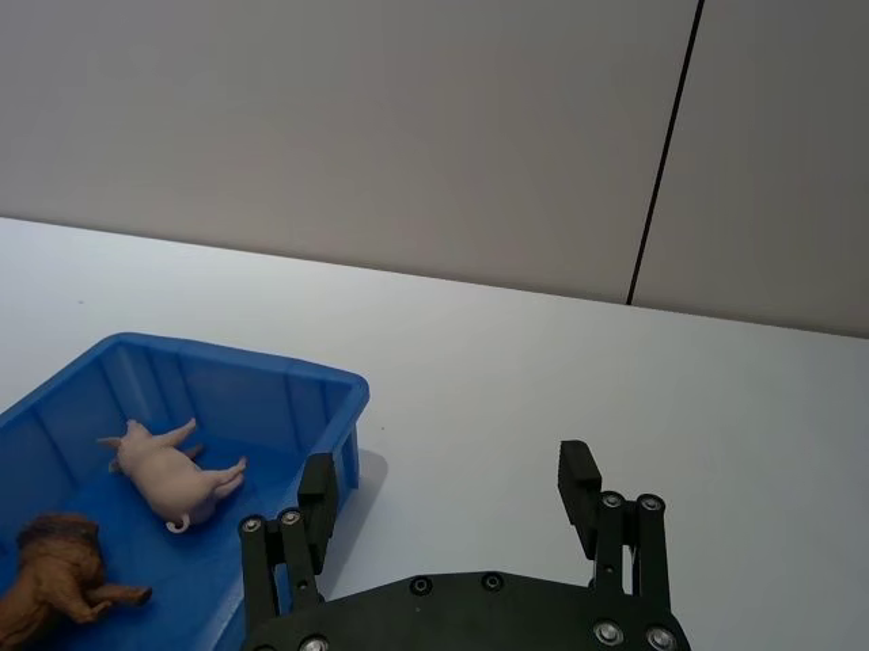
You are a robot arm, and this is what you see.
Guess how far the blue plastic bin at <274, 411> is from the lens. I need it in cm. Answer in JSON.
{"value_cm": 32.9}

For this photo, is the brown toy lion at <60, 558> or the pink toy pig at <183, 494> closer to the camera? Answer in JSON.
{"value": "brown toy lion"}

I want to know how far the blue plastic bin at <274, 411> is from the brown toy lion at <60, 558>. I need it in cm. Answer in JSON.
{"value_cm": 12.5}

